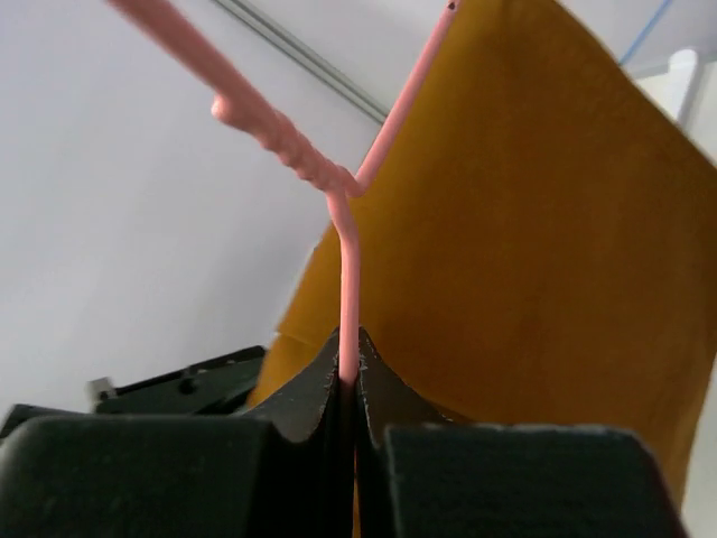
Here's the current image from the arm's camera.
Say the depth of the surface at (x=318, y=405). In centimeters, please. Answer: 8.4 cm
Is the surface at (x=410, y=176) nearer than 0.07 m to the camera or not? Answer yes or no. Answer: no
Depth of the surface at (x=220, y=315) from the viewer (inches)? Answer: 33.6 in
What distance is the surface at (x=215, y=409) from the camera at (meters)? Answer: 0.210 m
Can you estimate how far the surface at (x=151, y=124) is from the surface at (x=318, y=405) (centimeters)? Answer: 80.4 cm
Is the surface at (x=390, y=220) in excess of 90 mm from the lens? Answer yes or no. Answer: yes
